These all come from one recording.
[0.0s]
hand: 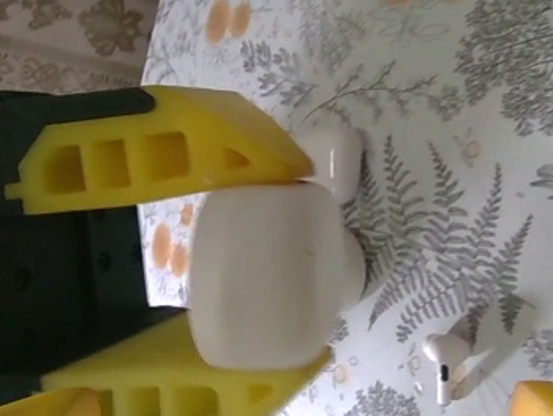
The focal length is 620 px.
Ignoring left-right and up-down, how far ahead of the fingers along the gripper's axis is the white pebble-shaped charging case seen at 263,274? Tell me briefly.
Something like 3.0 cm.
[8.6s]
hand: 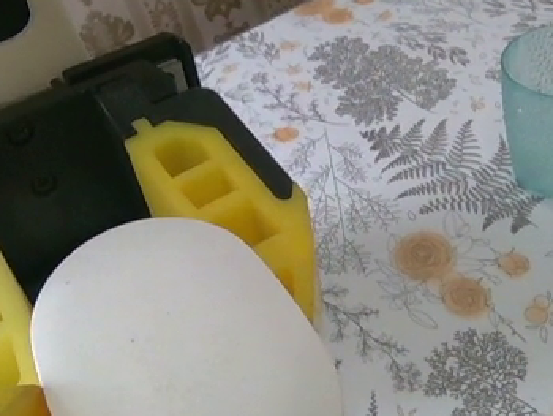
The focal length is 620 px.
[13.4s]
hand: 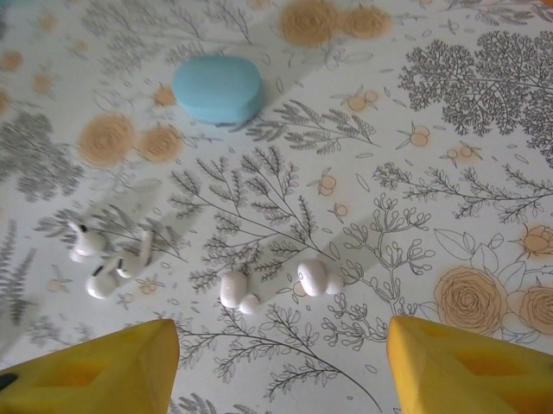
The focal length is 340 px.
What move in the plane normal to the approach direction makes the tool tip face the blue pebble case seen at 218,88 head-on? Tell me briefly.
The move is 3.9 cm left and 4.9 cm up.
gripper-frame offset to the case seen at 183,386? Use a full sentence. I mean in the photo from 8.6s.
The fingertips need to go 1.8 cm left, 0.7 cm up and 0.2 cm back.
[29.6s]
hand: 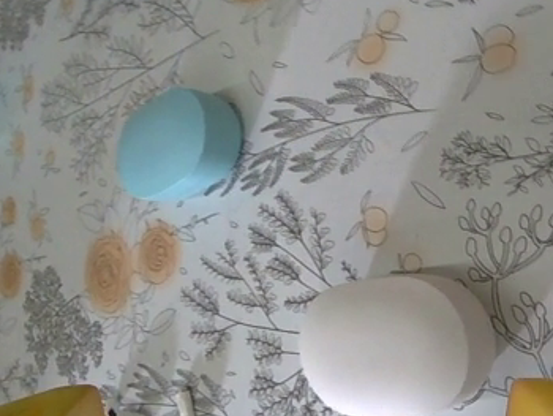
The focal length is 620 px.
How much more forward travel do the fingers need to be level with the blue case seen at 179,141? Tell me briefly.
Approximately 15.8 cm.
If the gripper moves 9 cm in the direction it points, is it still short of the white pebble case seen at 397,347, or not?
No.
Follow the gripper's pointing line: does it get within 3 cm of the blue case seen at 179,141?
No.
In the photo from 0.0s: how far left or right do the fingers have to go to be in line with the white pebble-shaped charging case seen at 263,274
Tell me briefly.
0.8 cm left, approximately.
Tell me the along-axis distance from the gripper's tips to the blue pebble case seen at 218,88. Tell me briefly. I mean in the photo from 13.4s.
Roughly 15.7 cm.
